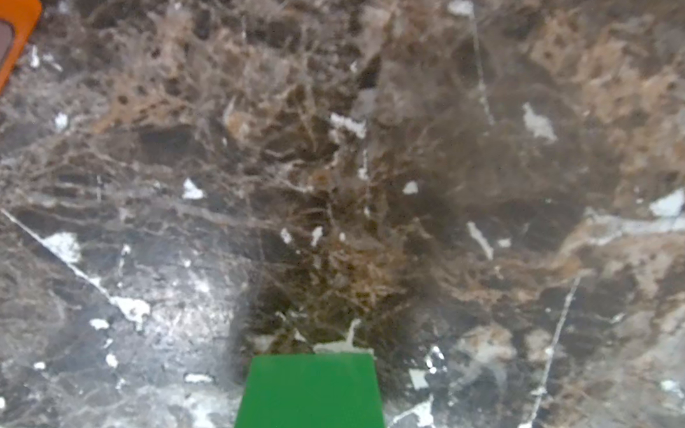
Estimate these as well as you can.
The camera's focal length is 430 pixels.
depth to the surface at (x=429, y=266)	10.7 centimeters.
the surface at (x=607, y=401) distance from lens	11.8 centimeters.
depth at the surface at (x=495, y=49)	9.7 centimeters.
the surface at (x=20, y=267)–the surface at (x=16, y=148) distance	2.9 centimeters.
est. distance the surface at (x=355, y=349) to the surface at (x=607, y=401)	6.7 centimeters.
